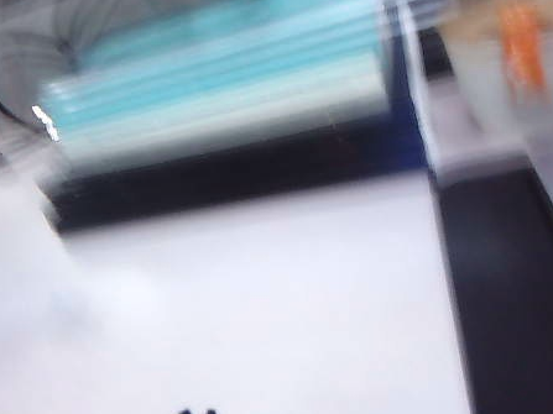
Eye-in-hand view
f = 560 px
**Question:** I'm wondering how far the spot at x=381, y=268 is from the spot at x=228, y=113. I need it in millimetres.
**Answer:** 162

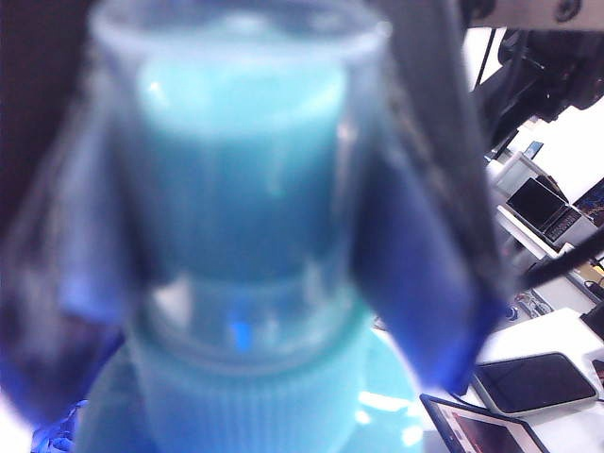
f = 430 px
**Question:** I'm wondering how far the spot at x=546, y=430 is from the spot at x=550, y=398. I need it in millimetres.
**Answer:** 58

